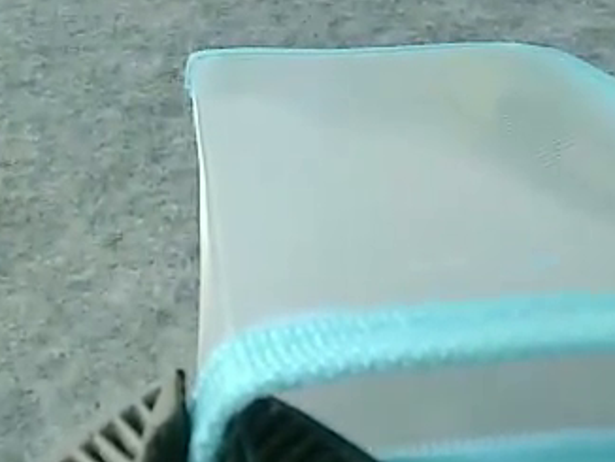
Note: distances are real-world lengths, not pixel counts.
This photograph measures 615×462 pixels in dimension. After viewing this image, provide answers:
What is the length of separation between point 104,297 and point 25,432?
1.68 inches

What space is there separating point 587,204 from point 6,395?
0.159 meters

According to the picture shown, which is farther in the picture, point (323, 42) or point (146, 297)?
point (323, 42)

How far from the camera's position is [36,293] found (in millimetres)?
240

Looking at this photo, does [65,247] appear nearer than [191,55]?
Yes

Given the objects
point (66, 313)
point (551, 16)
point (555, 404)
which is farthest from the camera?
point (551, 16)

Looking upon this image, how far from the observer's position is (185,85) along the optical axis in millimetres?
283

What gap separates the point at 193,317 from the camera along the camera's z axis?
0.753ft

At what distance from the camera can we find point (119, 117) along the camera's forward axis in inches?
10.98

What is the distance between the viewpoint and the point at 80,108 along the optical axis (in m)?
0.284

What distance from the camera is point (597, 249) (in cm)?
21.0

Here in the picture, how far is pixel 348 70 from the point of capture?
26.1cm

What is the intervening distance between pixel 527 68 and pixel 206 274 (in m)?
0.114

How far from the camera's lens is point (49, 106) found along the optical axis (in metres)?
0.286

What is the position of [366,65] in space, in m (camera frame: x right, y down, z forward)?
(0.018, -0.051, 0.264)

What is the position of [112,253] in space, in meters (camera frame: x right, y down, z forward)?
(-0.057, 0.007, 0.245)

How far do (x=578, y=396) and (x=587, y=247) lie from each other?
4.3 centimetres

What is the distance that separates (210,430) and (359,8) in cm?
21.5

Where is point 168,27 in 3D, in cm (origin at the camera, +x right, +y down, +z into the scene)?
(-5.0, -7.3, 30.5)

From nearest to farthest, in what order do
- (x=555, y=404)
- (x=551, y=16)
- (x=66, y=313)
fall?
1. (x=555, y=404)
2. (x=66, y=313)
3. (x=551, y=16)

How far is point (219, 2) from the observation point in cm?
31.0

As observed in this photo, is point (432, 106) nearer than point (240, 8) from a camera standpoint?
Yes

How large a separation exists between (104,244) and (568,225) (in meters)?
0.129
